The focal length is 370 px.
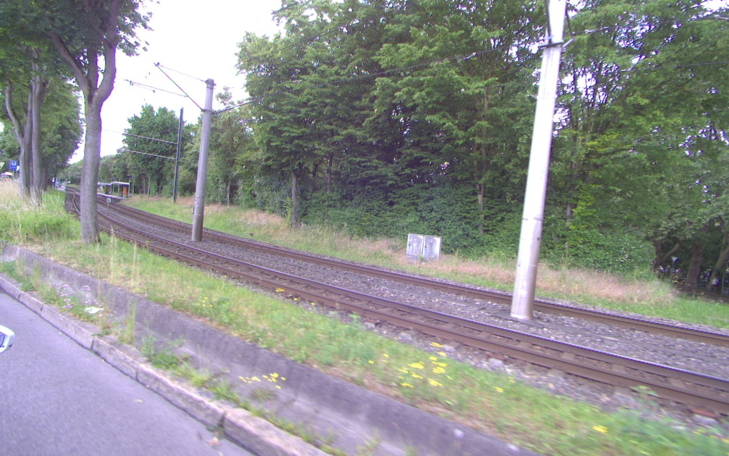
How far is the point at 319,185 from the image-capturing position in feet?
77.7

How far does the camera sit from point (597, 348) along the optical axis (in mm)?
6460

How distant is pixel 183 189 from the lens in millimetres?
46567

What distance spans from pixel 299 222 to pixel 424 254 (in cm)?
1127

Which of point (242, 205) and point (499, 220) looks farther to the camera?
point (242, 205)

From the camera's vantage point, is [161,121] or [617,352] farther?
[161,121]

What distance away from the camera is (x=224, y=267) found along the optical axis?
10.9m

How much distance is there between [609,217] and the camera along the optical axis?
15583 mm

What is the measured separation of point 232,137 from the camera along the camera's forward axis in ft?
107

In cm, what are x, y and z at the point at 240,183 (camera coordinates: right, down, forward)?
(-1058, -442, 3144)

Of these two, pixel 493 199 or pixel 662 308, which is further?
pixel 493 199

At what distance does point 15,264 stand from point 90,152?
2965 millimetres

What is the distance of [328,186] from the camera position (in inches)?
925

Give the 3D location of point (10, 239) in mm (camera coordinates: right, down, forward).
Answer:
(-7312, 26, 7691)

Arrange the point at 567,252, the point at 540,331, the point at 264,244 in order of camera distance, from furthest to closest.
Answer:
the point at 264,244
the point at 567,252
the point at 540,331

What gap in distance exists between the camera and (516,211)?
17.2 m

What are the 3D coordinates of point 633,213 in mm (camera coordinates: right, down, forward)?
(10623, -943, 14892)

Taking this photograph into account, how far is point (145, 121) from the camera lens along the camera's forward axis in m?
50.3

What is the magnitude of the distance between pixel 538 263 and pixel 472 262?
971 centimetres

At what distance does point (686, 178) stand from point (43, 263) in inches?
842

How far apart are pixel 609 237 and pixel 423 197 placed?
27.1 feet

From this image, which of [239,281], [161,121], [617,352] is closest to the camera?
[617,352]

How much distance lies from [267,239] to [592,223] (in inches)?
626
